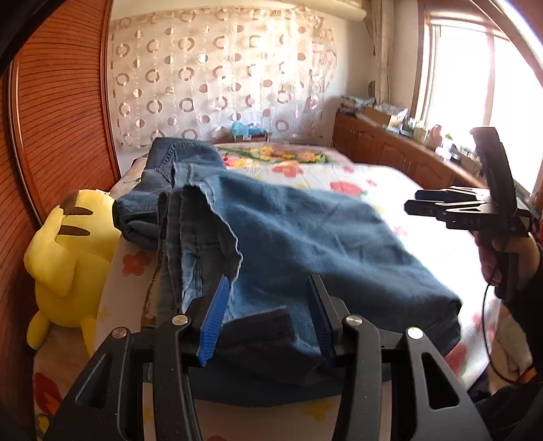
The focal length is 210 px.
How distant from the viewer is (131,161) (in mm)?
1724

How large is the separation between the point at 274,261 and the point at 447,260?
0.313 meters

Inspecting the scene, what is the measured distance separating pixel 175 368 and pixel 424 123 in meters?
2.287

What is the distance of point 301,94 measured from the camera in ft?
6.052

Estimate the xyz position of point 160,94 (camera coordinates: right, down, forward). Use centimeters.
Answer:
(-98.1, -114.2, 147.4)

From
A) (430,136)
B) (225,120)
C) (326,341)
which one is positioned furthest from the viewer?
(225,120)

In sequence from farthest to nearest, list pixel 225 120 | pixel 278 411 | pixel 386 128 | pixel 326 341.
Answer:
pixel 225 120 → pixel 386 128 → pixel 278 411 → pixel 326 341

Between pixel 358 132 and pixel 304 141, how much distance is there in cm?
59.2

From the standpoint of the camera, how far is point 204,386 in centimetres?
11.5

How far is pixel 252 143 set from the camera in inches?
56.70

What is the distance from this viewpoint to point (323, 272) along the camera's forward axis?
182 mm

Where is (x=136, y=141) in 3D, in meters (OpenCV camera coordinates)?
(-1.289, -0.777, 1.636)

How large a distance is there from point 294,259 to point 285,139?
2099 millimetres

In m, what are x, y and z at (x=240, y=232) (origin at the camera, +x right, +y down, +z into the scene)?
(-0.029, 0.011, 0.193)

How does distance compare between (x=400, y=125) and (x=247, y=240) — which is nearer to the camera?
(x=247, y=240)

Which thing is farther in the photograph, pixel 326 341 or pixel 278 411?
pixel 278 411

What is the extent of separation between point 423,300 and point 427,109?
85.12 inches

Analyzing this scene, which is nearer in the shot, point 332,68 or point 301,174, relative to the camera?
point 301,174

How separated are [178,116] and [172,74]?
424 mm

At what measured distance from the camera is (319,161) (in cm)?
131.0

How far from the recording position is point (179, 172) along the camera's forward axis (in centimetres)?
18.7

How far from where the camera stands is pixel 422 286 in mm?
174

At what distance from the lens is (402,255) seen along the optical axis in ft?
0.721
